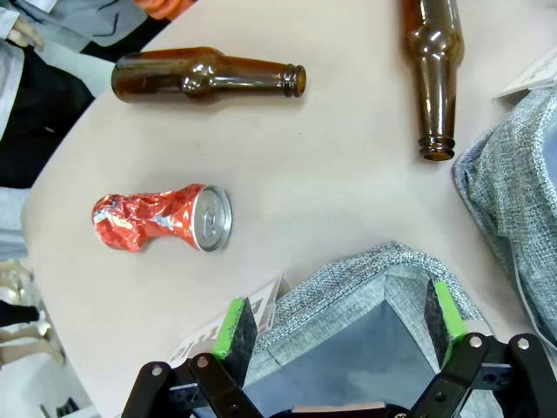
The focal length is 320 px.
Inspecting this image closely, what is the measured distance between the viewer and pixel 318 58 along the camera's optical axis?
0.840 ft

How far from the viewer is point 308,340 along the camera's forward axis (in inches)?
9.07

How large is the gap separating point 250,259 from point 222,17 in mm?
253

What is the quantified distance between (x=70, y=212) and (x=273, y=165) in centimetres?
26.2

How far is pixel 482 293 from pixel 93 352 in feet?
1.307

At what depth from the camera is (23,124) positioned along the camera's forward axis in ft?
1.251

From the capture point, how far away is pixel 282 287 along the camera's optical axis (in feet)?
0.807

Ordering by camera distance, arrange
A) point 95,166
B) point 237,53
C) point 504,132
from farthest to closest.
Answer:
point 95,166, point 237,53, point 504,132

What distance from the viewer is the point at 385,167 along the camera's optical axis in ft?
0.763

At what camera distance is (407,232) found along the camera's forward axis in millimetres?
223

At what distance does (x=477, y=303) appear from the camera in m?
0.201

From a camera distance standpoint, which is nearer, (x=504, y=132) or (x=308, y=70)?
(x=504, y=132)

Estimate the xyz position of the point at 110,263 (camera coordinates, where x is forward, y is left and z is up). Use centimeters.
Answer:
(30.0, 17.9, -5.3)

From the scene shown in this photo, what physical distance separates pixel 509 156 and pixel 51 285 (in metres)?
0.482

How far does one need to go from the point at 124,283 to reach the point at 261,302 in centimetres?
16.5

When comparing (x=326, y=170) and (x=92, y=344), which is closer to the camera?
(x=326, y=170)

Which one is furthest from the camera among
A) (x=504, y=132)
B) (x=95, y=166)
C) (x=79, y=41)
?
(x=79, y=41)

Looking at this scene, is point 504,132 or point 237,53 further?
point 237,53

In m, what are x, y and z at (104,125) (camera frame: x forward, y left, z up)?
(0.322, 0.204, 0.103)

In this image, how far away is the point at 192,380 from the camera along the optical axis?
89 mm

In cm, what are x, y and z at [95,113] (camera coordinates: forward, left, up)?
(33.0, 22.6, 12.3)

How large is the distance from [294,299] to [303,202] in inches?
3.19

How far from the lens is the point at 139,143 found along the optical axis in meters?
0.302
